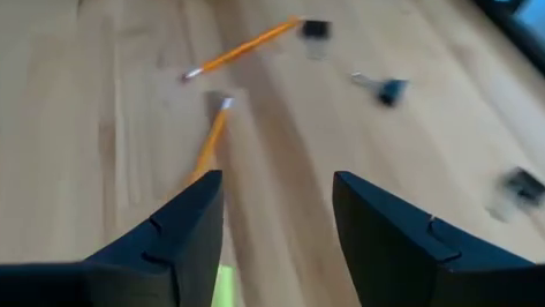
TCP aim correction toward the orange pencil @ x=295, y=21 (mm; count right and up as positive) ... 49, 8
